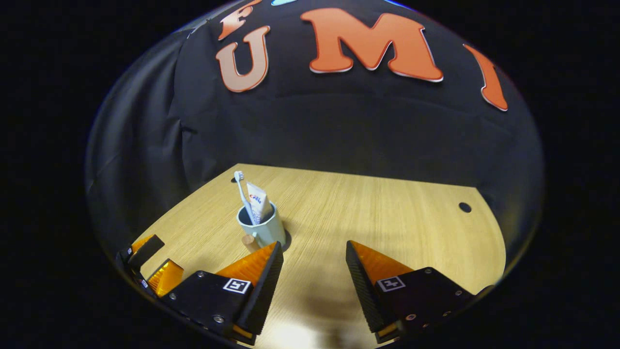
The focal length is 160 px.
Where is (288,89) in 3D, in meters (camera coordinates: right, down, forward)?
(-0.066, -0.301, 0.389)

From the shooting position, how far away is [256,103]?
46.0cm

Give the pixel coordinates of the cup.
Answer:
(261, 227)

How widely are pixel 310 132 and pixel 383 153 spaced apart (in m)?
0.236

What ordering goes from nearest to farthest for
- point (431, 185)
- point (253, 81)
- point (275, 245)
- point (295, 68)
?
point (275, 245) < point (295, 68) < point (253, 81) < point (431, 185)

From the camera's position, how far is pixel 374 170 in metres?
0.475

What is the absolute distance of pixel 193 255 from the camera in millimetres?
289

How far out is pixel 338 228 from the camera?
378mm

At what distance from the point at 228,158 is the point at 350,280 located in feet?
2.538

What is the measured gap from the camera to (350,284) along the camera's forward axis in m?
0.225

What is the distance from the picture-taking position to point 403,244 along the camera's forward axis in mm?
288

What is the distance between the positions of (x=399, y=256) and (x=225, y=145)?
0.823 metres

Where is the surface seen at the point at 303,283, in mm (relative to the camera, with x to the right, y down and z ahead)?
(-14, 233, 239)

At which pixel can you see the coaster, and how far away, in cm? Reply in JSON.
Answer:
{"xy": [287, 239], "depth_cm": 35.8}

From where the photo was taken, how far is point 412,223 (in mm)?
340

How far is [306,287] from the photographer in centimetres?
23.1

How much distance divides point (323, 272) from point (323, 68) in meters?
0.547

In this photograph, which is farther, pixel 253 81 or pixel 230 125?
pixel 230 125

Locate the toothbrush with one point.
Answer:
[242, 194]

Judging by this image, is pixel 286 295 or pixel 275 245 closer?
pixel 275 245
